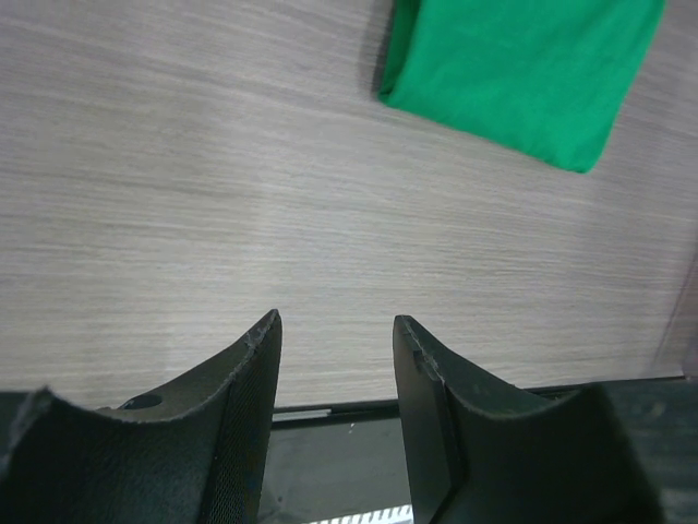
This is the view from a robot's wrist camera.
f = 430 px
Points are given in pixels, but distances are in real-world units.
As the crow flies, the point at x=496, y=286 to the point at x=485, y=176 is 103 millimeters.
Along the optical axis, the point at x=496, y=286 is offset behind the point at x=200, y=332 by 95 millimeters.
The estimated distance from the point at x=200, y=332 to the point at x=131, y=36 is 182 millimeters.
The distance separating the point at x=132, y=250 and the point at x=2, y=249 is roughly 65 millimeters.
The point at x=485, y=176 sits 345 millimeters from the camera.
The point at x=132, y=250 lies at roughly 260 millimeters from the camera.
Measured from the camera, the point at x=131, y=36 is 227 millimeters away.
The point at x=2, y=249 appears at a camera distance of 234 millimeters.
